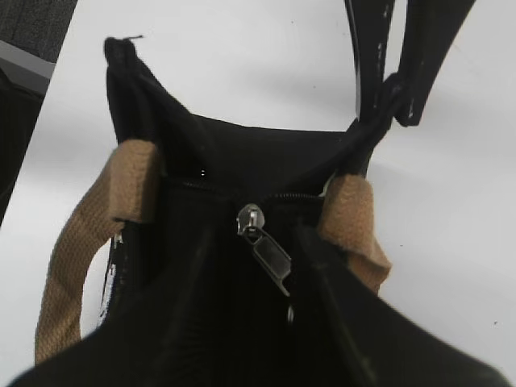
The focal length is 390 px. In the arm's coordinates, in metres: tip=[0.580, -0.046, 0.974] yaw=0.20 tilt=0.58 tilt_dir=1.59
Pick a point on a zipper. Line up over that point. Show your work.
Zipper: pixel (267, 242)
Going straight down, the gripper lands at: (255, 261)
Error right in the picture ≈ 0.003 m
Error up in the picture ≈ 0.006 m
Picture right, in the arm's axes = (cos(yaw), sin(yaw)) = (cos(0.20), sin(0.20)) = (0.980, 0.199)
Picture up, in the arm's axes = (-sin(yaw), cos(yaw)) = (-0.199, 0.980)
Move = error right × picture right + error up × picture up = 0.003 × (0.980, 0.199) + 0.006 × (-0.199, 0.980) = (0.002, 0.006) m
New position = tip + move = (0.580, -0.046) + (0.002, 0.006) = (0.582, -0.040) m
Length of the move = √(0.002² + 0.006²) = 0.006 m
Lined up to begin with (within 0.02 m)? 0.006 < 0.02, so yes
